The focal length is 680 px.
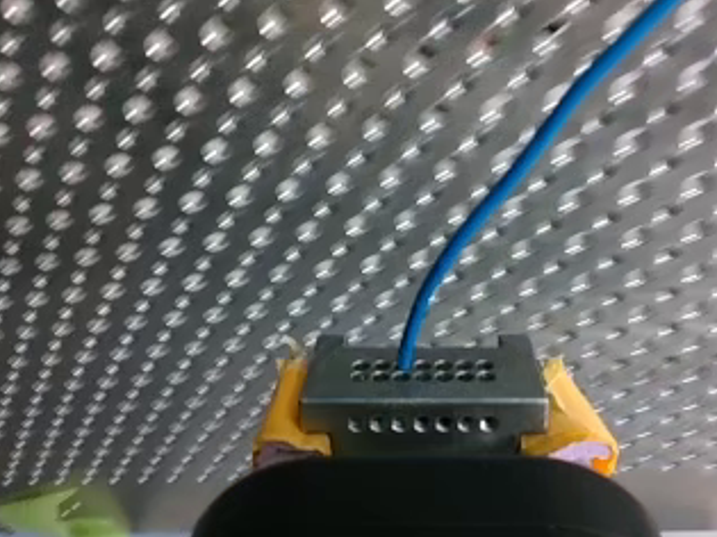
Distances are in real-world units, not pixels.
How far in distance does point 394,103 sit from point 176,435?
247 mm

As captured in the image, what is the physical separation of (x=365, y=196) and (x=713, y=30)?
0.124m

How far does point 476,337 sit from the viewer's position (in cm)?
29.4

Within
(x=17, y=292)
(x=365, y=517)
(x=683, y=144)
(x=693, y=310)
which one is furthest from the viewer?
(x=17, y=292)

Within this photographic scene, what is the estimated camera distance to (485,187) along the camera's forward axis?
241mm

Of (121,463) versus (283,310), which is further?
(121,463)

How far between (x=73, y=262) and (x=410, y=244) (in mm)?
148

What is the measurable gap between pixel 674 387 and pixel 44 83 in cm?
27.7

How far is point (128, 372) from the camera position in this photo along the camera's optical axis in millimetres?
354

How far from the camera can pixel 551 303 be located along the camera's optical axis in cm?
27.3

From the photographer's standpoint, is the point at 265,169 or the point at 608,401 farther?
the point at 608,401

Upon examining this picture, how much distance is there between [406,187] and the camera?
247mm

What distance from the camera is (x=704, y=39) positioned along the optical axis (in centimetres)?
19.4

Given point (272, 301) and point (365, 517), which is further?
point (272, 301)

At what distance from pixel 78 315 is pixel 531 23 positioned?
24.1 cm

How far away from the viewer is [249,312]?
1.015ft

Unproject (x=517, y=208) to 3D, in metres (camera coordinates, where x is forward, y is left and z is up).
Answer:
(0.244, -0.057, 0.022)

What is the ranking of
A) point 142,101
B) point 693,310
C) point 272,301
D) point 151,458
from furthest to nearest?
point 151,458, point 272,301, point 693,310, point 142,101

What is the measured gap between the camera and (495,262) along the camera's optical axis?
0.865 ft

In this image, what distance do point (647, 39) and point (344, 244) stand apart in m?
0.131

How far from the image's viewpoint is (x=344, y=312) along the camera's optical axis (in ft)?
0.975

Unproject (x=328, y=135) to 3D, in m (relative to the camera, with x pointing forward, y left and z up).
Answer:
(0.239, 0.010, 0.046)

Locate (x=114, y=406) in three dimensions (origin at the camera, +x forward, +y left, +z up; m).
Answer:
(0.378, 0.130, -0.074)
